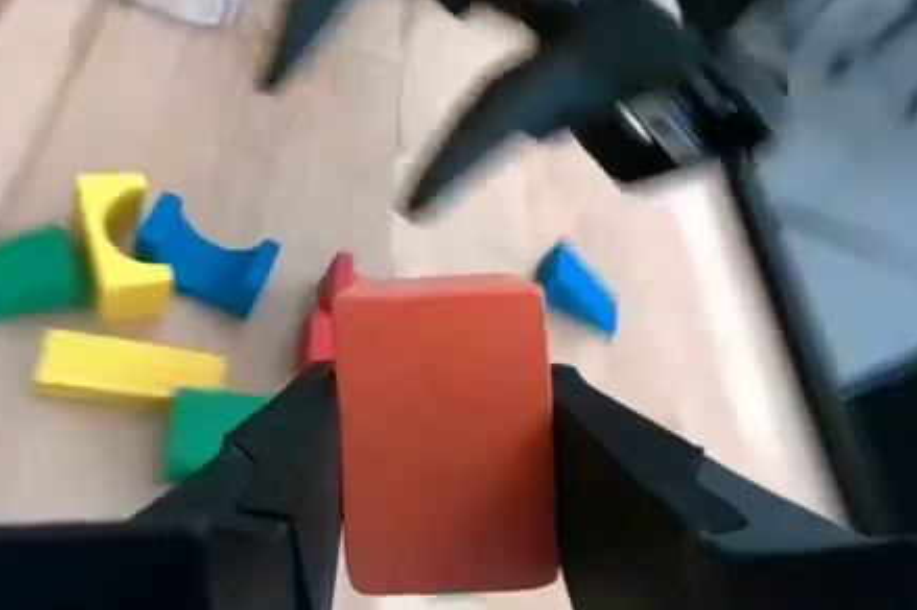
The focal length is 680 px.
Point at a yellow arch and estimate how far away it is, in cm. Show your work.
Pixel: (115, 239)
Edges: (109, 173), (139, 317)
Apparent size = √((139 - 109)² + (317 - 173)²) = 147 px
Physical size ≈ 6.6 cm
Distance from the camera = focal length · physical size / apparent size = 680 · 6.6 / 147 = 30.5 cm
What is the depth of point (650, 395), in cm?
40.6
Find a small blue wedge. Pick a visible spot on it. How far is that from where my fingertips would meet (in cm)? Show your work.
Where the fingertips would meet: pixel (459, 389), depth ≈ 10.9 cm
Small blue wedge: pixel (575, 287), depth ≈ 40.1 cm
Forward = object depth - fingertip depth = 40.1 - 10.9 = 29.2 cm
Right of the fingertips ≈ 9.7 cm
Down from the fingertips ≈ -1.1 cm
Total distance = √(forward² + right² + down²) = √(29.2² + 9.7² + (-1.1)²) = 30.8 cm
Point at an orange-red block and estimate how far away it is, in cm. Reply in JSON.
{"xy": [445, 427], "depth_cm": 9.1}
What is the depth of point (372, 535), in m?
0.091
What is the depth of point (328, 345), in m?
0.307
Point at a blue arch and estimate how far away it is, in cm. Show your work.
Pixel: (203, 260)
Edges: (140, 226), (266, 285)
Apparent size = √((266 - 140)² + (285 - 226)²) = 139 px
Physical size ≈ 6.1 cm
Distance from the camera = focal length · physical size / apparent size = 680 · 6.1 / 139 = 29.8 cm
